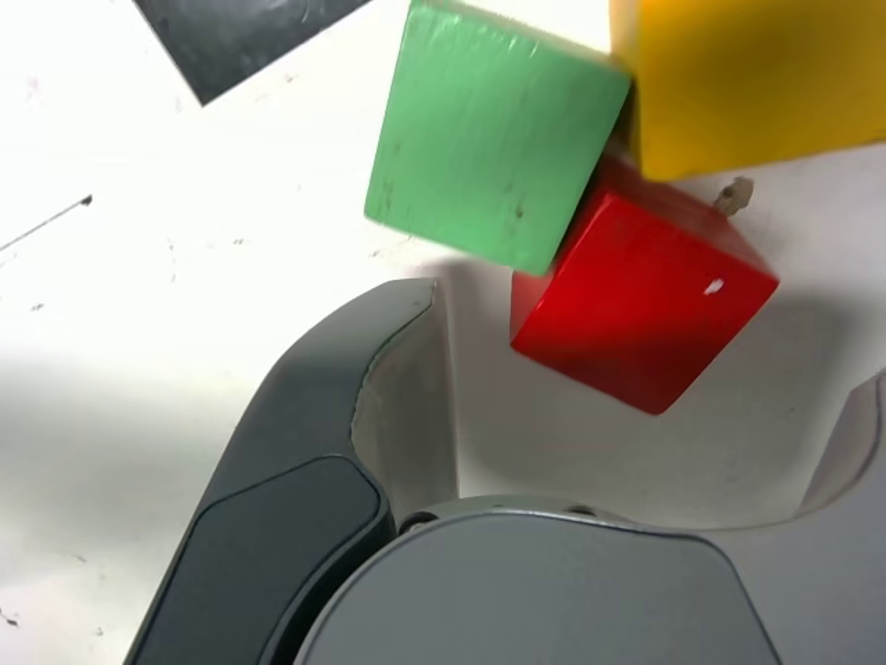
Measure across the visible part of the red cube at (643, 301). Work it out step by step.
Real size ~ 3.9 cm
Edges: (565, 240), (713, 356)
Apparent size = sqrt((713 - 565)**2 + (356 - 240)**2) = 188 px
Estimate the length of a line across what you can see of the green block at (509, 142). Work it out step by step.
Real size ~ 4.0 cm
Edges: (388, 102), (592, 171)
Apparent size = sqrt((592 - 388)**2 + (171 - 102)**2) = 215 px
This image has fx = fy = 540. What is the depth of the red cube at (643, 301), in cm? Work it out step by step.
Depth = focal length * real size / apparent size = 540 * 3.9 / 188 = 11.2 cm
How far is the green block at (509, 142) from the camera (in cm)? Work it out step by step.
Depth = focal length * real size / apparent size = 540 * 4.0 / 215 = 10.0 cm
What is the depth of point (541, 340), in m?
0.116
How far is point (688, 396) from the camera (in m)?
0.170
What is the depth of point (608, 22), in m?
0.118
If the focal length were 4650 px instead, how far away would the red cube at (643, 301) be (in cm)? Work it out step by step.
Depth = focal length * real size / apparent size = 4650 * 3.9 / 188 = 96.5 cm
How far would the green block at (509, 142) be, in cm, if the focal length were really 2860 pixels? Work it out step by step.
Depth = focal length * real size / apparent size = 2860 * 4.0 / 215 = 53.2 cm
